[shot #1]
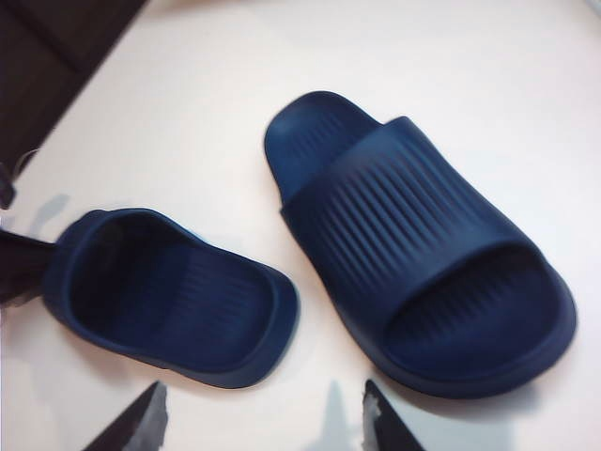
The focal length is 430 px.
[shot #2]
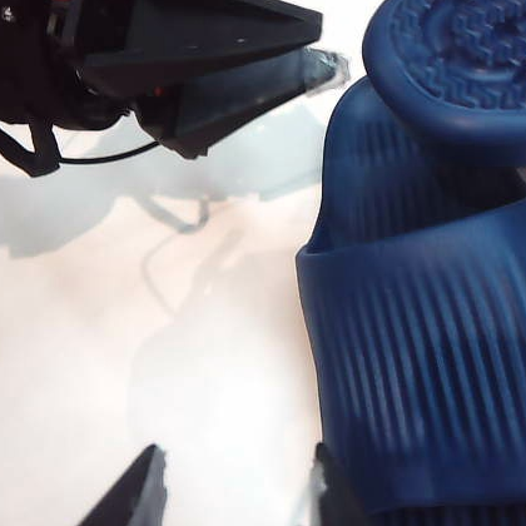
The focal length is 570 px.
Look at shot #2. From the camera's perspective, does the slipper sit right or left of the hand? right
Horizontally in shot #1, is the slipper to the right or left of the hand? right
